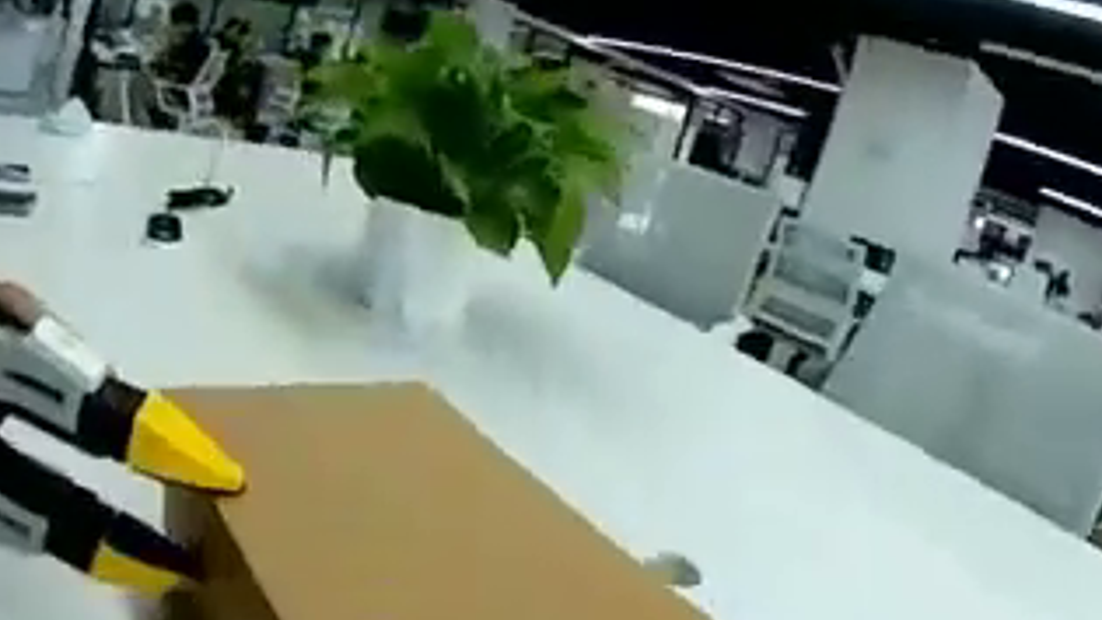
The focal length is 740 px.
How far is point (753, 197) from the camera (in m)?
1.841
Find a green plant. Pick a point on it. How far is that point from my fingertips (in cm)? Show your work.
Where the fingertips would meet: pixel (644, 619), depth: about 12.8 cm
Green plant: pixel (467, 131), depth: about 69.9 cm
Ahead = object depth - fingertip depth = 69.9 - 12.8 = 57.1 cm
Right of the fingertips: about -12.5 cm
Down from the fingertips: about -23.9 cm
Total distance = sqrt(ahead^2 + right^2 + down^2) = sqrt(57.1^2 + (-12.5)^2 + (-23.9)^2) = 63.1 cm
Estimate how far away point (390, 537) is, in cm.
25.9
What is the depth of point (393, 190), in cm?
71.9
